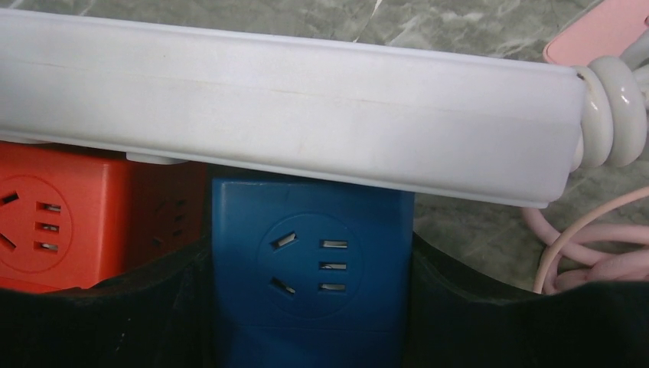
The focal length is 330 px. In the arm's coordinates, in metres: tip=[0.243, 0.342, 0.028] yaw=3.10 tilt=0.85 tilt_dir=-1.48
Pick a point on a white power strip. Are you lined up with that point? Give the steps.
White power strip: at (425, 122)
Going straight down, the gripper lands at: (317, 224)
Error right in the picture ≈ 0.039 m
Error up in the picture ≈ 0.035 m
Picture right, in the arm's axes = (cos(yaw), sin(yaw)) = (cos(3.10), sin(3.10)) = (-0.999, 0.042)
Picture up, in the arm's axes = (-sin(yaw), cos(yaw)) = (-0.042, -0.999)
Move = error right × picture right + error up × picture up = 0.039 × (-0.999, 0.042) + 0.035 × (-0.042, -0.999) = (-0.040, -0.033) m
Goal = tip + move = (0.243, 0.342) + (-0.040, -0.033) = (0.203, 0.309) m
Distance to move = √((-0.040)² + (-0.033)²) = 0.052 m
Lined up (within 0.02 m)? 0.052 ≥ 0.02, so no
